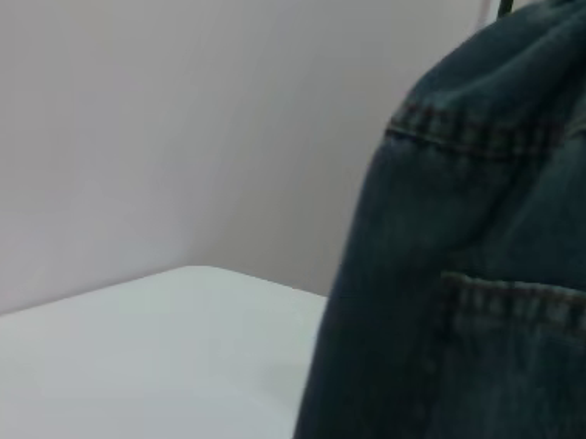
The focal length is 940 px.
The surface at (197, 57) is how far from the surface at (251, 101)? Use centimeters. 8.6 centimeters
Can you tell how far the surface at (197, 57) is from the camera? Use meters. 0.648 meters
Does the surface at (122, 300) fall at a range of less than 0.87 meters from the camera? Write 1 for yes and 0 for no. 1
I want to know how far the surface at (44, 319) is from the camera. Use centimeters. 53.5 centimeters
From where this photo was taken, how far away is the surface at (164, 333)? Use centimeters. 54.6 centimeters
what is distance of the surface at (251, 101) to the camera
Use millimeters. 725 millimeters
